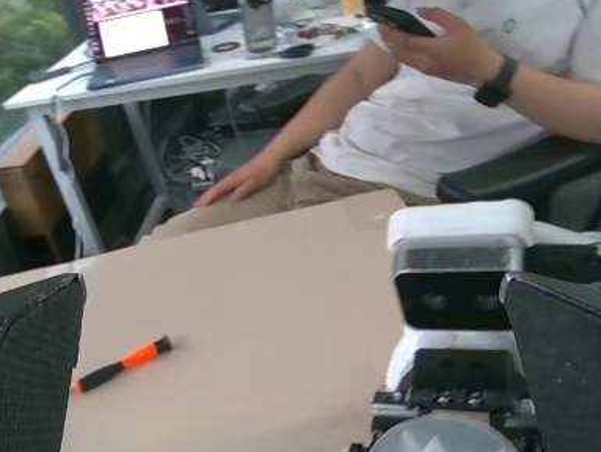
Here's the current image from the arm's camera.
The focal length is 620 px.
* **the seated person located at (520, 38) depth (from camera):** 95 cm
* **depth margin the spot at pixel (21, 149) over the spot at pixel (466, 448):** 132 cm
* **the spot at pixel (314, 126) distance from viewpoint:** 112 cm
